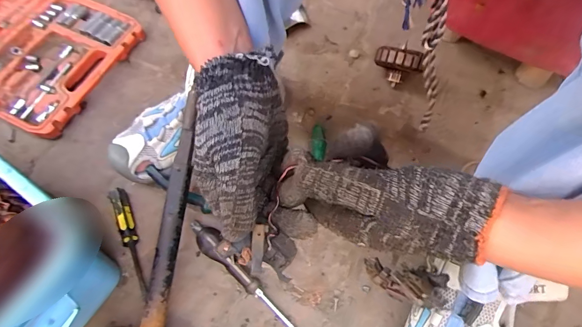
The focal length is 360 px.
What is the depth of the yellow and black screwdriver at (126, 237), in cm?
46.3
